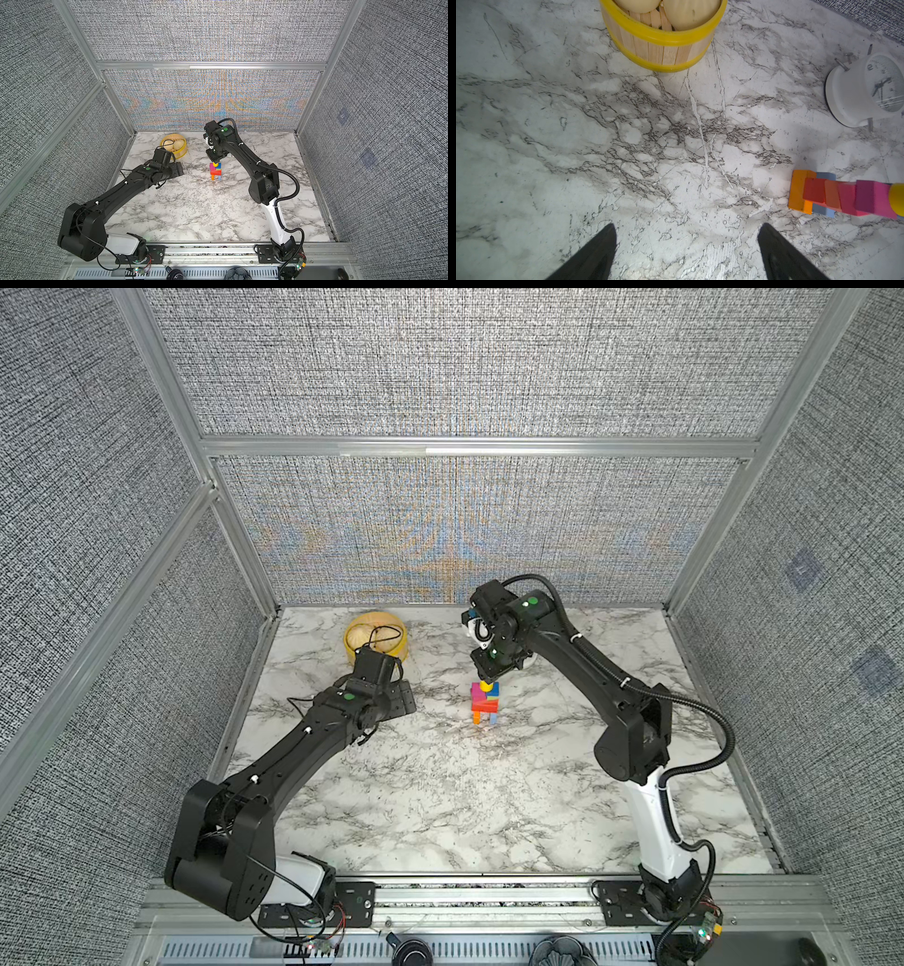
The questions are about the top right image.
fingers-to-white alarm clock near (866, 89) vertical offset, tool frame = 5.0 cm up
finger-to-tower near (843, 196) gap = 19.5 cm
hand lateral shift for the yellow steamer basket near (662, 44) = 2.5 cm to the left
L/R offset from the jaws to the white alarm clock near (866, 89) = 28.1 cm to the right
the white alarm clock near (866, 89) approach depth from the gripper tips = 18.7 cm
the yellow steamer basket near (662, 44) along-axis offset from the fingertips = 14.6 cm
